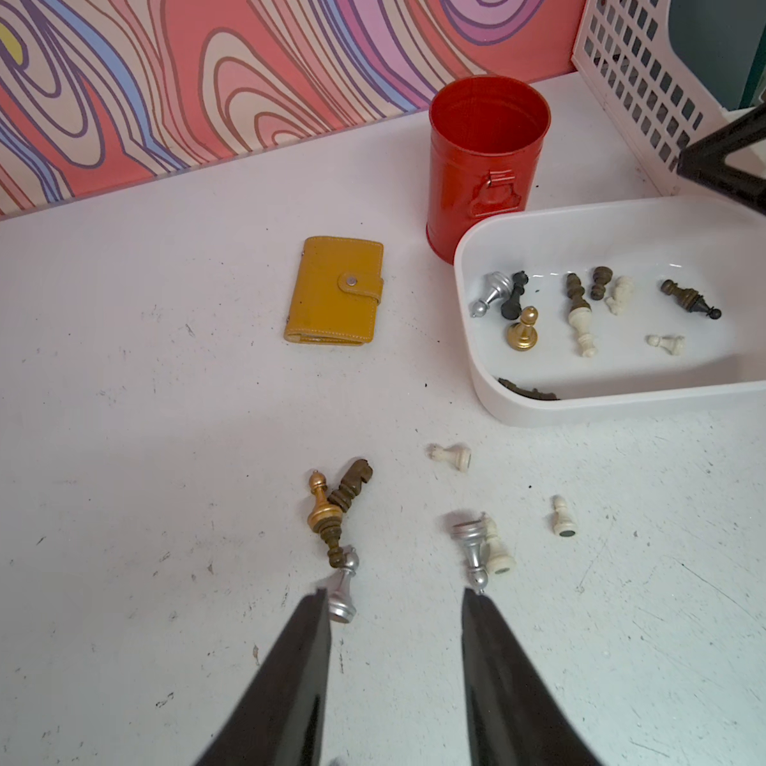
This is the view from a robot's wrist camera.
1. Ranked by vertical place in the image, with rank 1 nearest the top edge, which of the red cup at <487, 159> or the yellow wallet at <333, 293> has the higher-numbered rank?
the yellow wallet
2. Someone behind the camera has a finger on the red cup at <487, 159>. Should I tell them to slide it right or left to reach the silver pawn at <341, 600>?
left
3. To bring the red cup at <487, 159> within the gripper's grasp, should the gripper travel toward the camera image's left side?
no
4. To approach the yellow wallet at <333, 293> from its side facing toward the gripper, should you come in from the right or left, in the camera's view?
right
